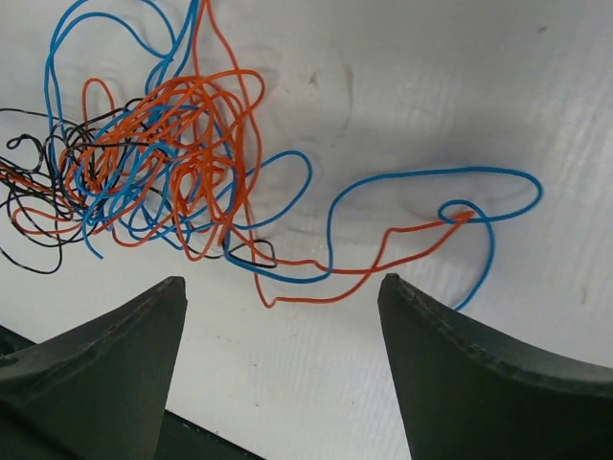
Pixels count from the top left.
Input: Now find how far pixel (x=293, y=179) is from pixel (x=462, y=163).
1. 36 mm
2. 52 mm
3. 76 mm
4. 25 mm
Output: 3
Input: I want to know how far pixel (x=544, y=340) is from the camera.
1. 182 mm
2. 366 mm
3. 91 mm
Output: 1
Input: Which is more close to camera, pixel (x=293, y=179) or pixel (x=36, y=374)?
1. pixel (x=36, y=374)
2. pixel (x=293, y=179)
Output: 1
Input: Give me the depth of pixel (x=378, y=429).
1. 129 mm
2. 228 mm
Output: 2
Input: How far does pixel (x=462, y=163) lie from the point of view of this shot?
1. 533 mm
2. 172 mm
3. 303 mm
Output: 2
